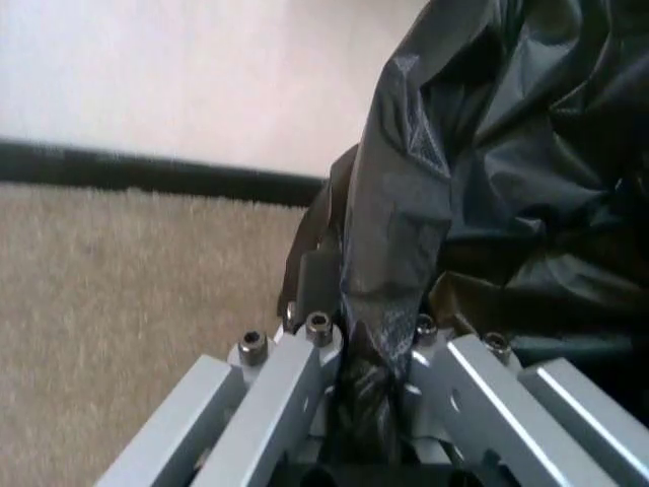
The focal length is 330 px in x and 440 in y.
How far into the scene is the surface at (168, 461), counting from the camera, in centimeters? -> ~6.0 cm
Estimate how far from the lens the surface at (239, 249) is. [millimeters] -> ~492 mm
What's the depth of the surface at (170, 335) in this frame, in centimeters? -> ~40.6 cm
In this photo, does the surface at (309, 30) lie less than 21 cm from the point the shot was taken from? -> nope
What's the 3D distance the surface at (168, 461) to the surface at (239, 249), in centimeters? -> ~44.4 cm
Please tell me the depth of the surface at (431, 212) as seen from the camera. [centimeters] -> ~9.2 cm
